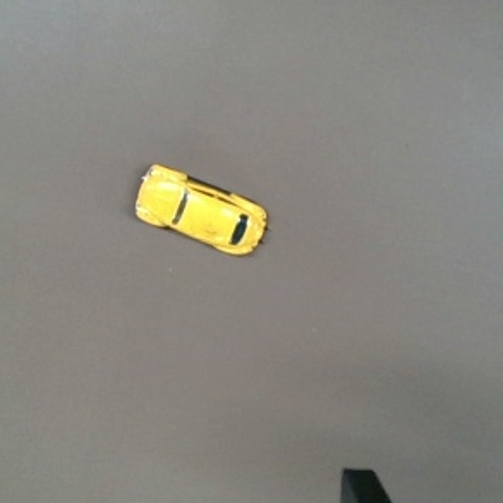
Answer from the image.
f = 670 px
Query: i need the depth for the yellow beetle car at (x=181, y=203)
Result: Around 53cm
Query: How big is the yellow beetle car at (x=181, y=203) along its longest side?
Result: Around 11cm
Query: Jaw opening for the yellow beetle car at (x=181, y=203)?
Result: Around 5cm
